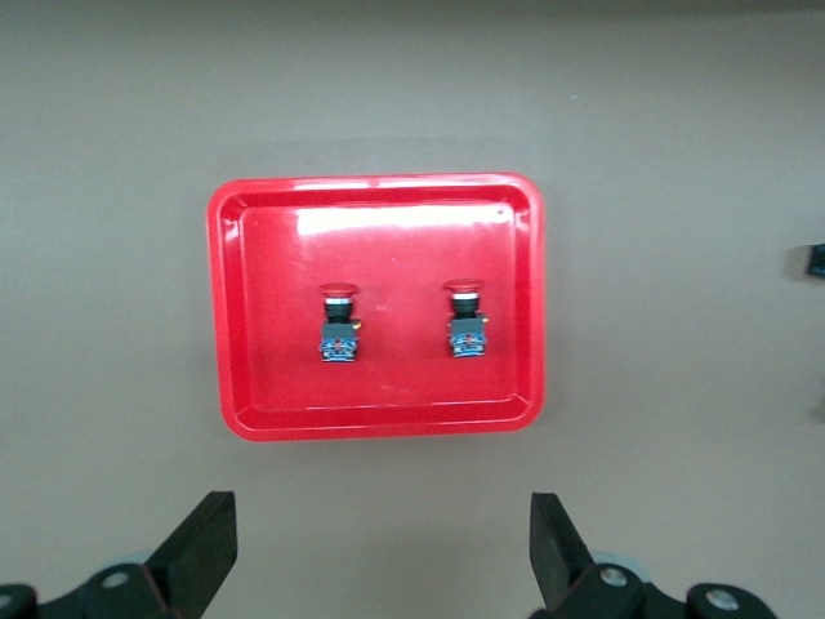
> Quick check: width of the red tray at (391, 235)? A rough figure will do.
Approximately 13 inches
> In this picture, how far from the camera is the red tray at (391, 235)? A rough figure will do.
Approximately 21 inches
